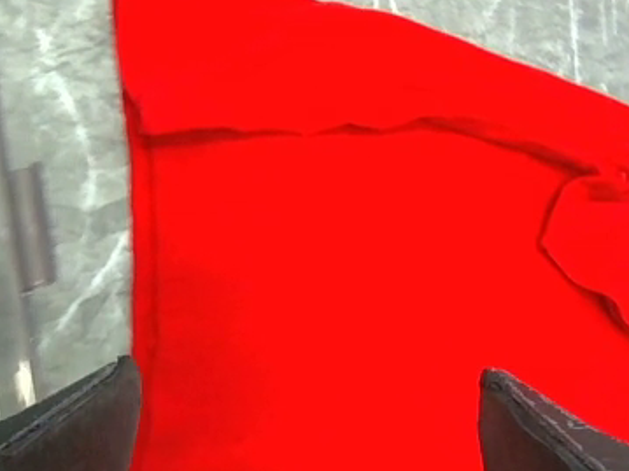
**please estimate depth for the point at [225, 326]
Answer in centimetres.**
approx. 31.5 cm

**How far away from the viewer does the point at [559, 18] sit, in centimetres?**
approx. 56.8 cm

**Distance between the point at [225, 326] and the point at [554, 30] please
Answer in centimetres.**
approx. 39.6 cm

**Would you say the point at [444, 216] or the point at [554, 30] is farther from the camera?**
the point at [554, 30]

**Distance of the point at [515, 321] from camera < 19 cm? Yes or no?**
no

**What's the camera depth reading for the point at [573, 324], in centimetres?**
approx. 45.5 cm

